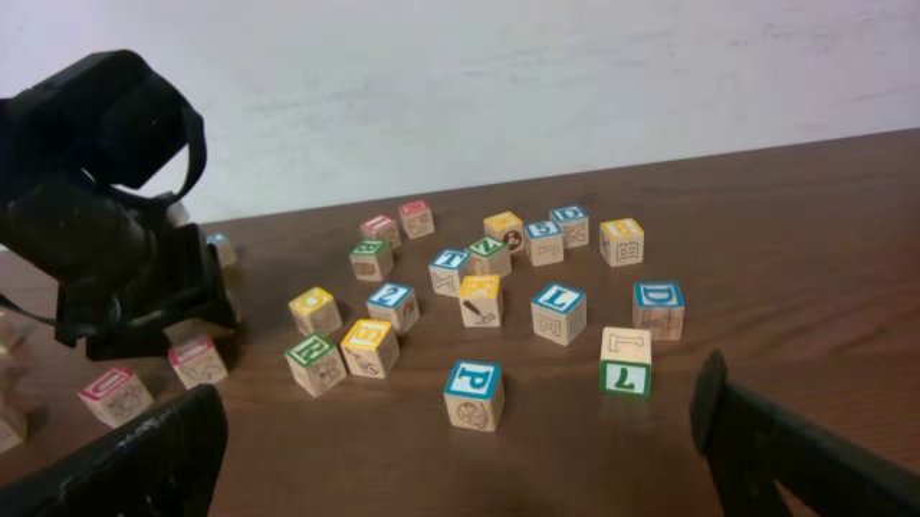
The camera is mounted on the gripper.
Input: Which half, top or bottom, does the green-faced cube @ 314,358 occupy after the frame is given a three-quarter turn clockwise?
Output: bottom
Input: Measuring each object's horizontal distance from the right edge of the image, which is closer, the green-faced cube @ 314,358 or the yellow-topped cube @ 480,289?
Output: the yellow-topped cube
Input: Plotting raw top-origin pixel (x, y) centers on a standard y-up chart, which point sits nearer the chart's top, the yellow-topped cube @ 480,289 or the green block @ 624,375?
Output: the green block
Input: Scanning this photo from bottom to top, which do you reach first, the green block @ 624,375 or the yellow-topped cube @ 480,289?
Output: the green block
Input: If the wrist turned the camera away from the green block @ 624,375, would it be turning right or left?
Output: left
Input: If this photo were rotated 90 degrees counterclockwise, would the yellow-topped cube @ 480,289 be below or above the green block @ 624,375?
Output: below
